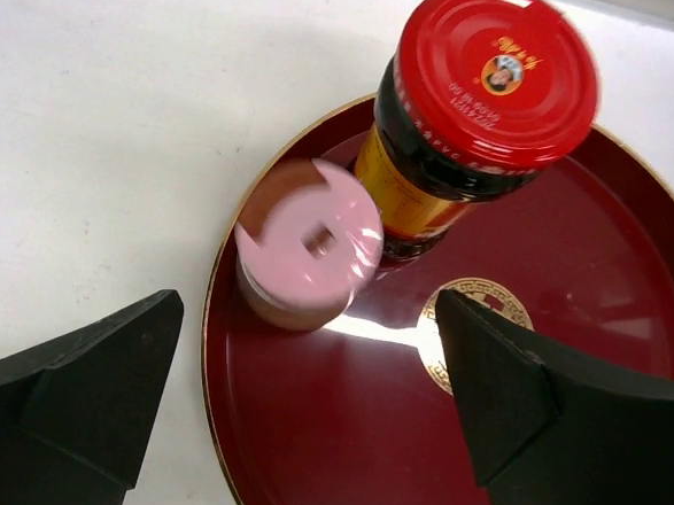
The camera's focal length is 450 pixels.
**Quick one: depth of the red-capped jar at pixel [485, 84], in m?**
0.136m

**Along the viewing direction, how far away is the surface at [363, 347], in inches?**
9.7in

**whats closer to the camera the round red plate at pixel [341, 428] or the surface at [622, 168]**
The round red plate at pixel [341, 428]

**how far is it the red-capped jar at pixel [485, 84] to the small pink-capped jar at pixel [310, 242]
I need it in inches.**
2.8in

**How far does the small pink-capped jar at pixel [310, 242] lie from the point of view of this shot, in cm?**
14.4cm

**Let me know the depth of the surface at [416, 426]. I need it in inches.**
9.5in

